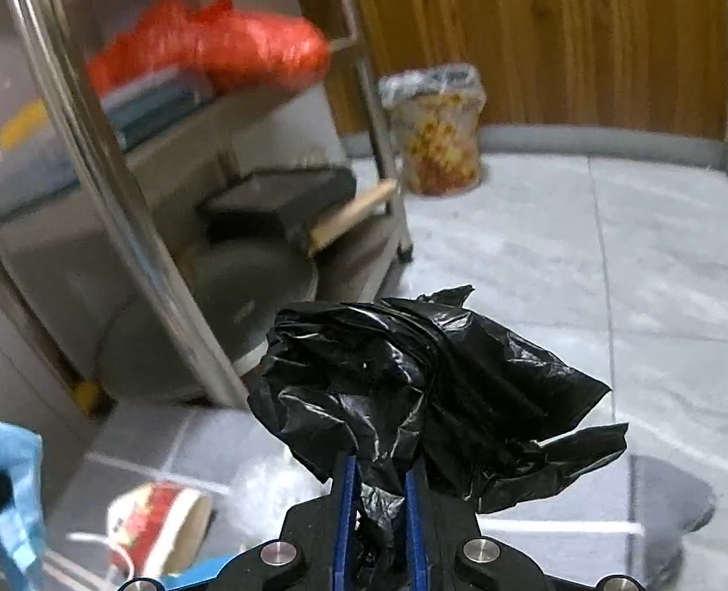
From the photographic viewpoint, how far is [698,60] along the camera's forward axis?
33.82 inches

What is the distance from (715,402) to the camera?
1.668ft

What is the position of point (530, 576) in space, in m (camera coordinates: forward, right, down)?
(0.061, 0.028, 0.046)

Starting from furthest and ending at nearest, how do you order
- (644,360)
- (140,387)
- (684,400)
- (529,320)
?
1. (529,320)
2. (644,360)
3. (684,400)
4. (140,387)

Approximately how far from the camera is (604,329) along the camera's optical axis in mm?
680

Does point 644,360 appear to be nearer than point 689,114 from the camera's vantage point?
Yes

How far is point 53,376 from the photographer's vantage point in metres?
0.56

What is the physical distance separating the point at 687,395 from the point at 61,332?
968mm

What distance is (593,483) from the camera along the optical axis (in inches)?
10.38

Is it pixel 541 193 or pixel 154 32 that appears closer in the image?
pixel 154 32

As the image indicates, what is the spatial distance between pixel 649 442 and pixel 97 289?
2.888ft

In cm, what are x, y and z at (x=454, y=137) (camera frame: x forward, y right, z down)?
(104.3, 21.4, -38.6)

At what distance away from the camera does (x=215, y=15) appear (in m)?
0.45

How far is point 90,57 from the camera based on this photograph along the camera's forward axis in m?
0.60

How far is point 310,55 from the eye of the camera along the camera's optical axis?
18.39 inches

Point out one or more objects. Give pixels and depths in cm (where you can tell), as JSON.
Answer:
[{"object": "crumpled black plastic bag", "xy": [426, 398], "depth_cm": 11.9}, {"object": "clear plastic wad", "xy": [270, 487]}, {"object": "flowered paper cup", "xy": [160, 516], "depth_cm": 29.2}]

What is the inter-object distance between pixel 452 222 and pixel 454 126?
23.7 centimetres

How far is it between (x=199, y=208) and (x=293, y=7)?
0.75 metres
